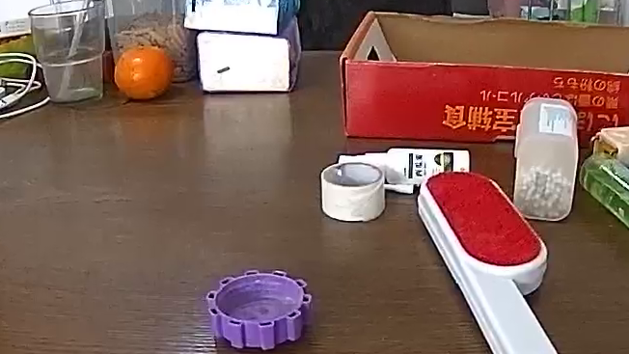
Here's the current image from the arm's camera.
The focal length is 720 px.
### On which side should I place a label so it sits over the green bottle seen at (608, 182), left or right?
right

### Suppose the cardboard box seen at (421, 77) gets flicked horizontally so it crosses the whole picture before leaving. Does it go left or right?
left

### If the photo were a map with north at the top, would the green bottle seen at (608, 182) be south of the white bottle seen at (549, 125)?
yes

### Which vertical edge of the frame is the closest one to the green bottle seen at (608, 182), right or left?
right

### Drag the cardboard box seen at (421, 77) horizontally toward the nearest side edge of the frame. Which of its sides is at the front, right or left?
right

